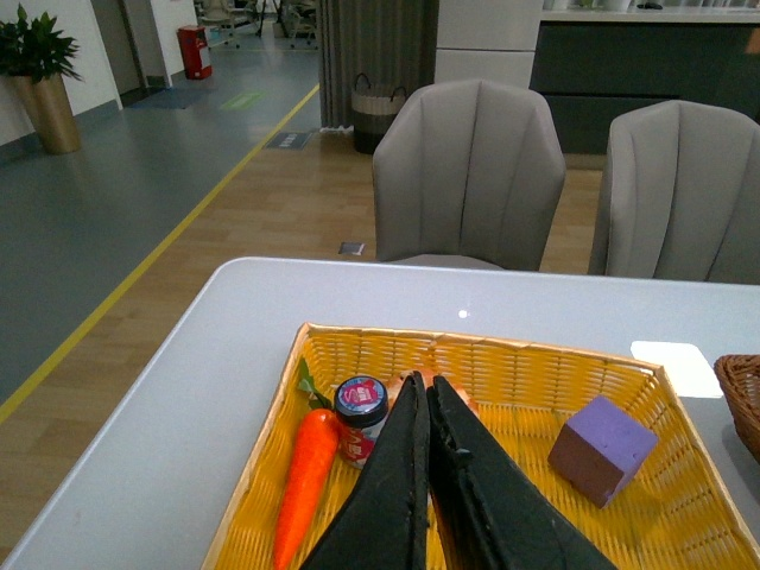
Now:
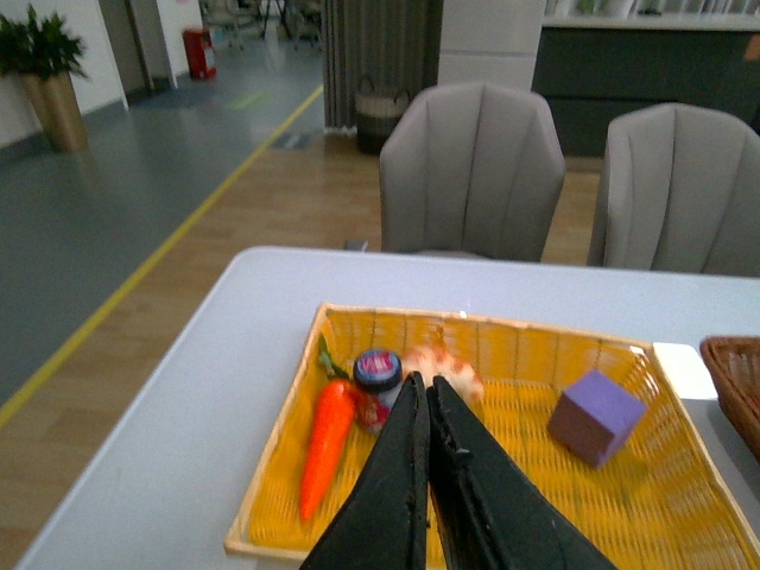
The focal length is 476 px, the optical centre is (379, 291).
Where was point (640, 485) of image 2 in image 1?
[652, 526]
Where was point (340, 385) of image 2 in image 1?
[321, 414]
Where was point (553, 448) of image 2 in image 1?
[555, 481]
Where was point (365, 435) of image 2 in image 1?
[349, 469]
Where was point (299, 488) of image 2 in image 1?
[274, 533]
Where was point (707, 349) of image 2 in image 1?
[722, 370]
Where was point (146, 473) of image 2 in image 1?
[110, 513]
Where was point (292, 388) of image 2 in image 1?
[267, 421]
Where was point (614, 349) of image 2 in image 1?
[621, 371]
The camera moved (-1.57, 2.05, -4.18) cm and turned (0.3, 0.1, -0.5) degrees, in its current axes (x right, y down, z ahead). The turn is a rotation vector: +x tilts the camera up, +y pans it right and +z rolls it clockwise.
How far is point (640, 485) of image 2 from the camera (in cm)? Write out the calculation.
Match in image 1: (652, 526)
Lens distortion: small
Without the rotation = (652, 526) rotated by (-0.3, -0.1, 0.5) degrees = (650, 531)
Parallax in y = 531 − 485 = 46 px
Pixels from centre = 531 − 291 = 240 px
Depth = (focal length × move down − pixels from centre × move ahead) ÷ parallax = (476 × 2.05 − 240 × (-4.18)) ÷ 46 = (975.8 − (-1003.2)) ÷ 46 = 1979 ÷ 46 = 43.0 cm
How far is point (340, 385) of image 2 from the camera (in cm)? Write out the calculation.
Match in image 1: (321, 414)
Lens distortion: small
Without the rotation = (321, 414) rotated by (-0.3, -0.1, 0.5) degrees = (319, 416)
Parallax in y = 416 − 385 = 31 px
Pixels from centre = 416 − 291 = 125 px
Depth = (focal length × move down − pixels from centre × move ahead) ÷ parallax = (476 × 2.05 − 125 × (-4.18)) ÷ 31 = (975.8 − (-522.5)) ÷ 31 = 1498.3 ÷ 31 = 48.3 cm
